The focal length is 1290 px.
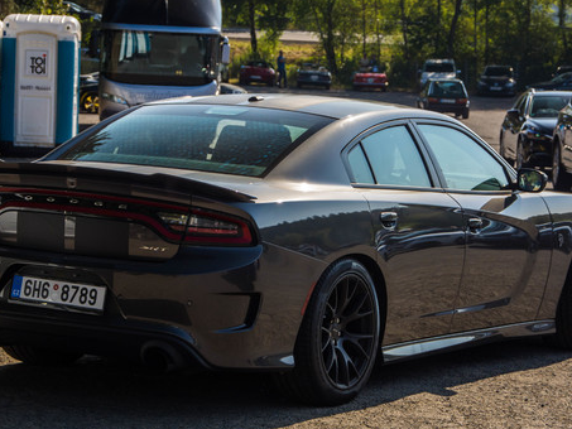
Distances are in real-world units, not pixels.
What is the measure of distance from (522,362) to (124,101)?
58.6 ft

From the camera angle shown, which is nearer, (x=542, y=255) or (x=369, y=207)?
(x=369, y=207)

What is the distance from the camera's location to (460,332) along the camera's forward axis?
22.6 feet

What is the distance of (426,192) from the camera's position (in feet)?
21.6

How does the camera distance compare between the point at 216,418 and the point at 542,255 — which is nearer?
the point at 216,418

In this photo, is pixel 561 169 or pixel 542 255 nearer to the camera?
pixel 542 255

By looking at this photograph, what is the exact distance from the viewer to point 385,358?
6.26 metres

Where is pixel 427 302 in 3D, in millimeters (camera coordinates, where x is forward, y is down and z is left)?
(6513, 440, -708)

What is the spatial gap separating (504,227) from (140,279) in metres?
2.59

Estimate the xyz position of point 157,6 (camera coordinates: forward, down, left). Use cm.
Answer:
(2422, -391, 242)

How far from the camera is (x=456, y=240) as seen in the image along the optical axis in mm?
6658

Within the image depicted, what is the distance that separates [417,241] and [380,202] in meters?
0.34

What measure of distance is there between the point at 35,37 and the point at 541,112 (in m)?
9.45

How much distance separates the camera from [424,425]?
5.61 meters

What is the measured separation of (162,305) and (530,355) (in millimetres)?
3236

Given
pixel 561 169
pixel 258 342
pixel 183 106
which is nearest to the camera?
pixel 258 342

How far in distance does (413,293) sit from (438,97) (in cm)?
4172

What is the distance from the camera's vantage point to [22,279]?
5527 mm

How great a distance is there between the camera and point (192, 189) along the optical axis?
526 centimetres

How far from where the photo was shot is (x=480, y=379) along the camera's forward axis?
684cm

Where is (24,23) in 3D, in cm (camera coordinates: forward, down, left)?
(2325, -347, 474)

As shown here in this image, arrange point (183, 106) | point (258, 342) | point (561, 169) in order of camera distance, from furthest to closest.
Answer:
1. point (561, 169)
2. point (183, 106)
3. point (258, 342)

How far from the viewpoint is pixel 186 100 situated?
22.1ft
